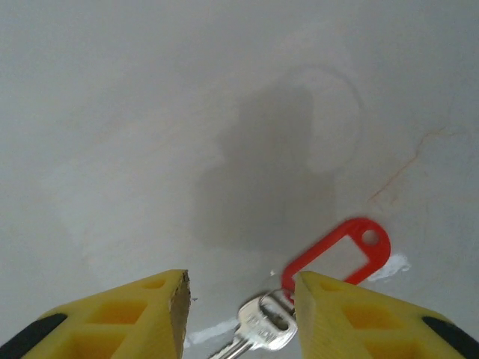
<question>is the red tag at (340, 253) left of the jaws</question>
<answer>Nope.</answer>
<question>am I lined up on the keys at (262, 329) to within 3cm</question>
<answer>Nope.</answer>
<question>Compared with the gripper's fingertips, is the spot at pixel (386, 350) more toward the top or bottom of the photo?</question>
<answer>Bottom.</answer>
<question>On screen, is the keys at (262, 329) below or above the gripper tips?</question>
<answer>Below.</answer>
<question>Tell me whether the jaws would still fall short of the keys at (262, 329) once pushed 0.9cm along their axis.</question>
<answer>Yep.</answer>
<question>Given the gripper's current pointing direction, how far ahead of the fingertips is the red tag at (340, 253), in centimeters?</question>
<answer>2.6</answer>
